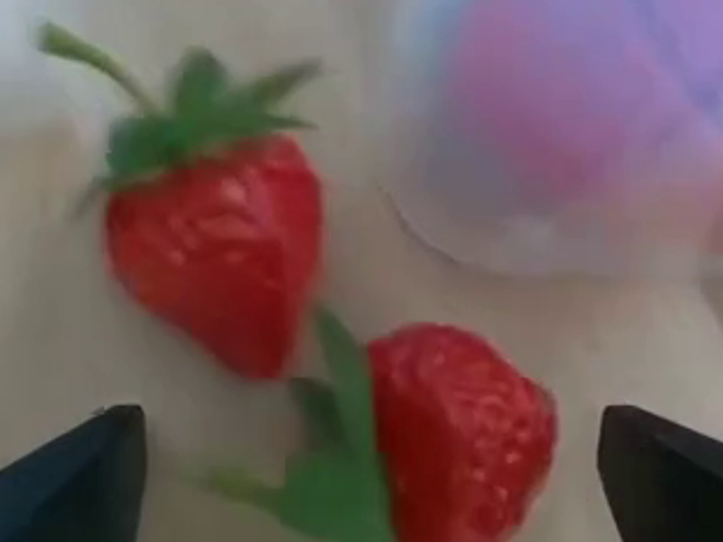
Judging by eye, the spot at [235, 19] is 13.3 cm from the camera.
The straight-line distance between the spot at [235, 19] and the spot at [91, 401] is 7.0 cm.
The vector from the spot at [283, 96] to the spot at [434, 228] has a length of 3.4 cm.
The estimated depth of the spot at [91, 401] from the camera is 11.1 cm.
From the lens, the spot at [293, 457] is about 11.3 cm away.
In camera coordinates, the spot at [96, 204] has a depth of 12.0 cm.
Judging by eye, the spot at [434, 228] is 12.7 cm from the camera.
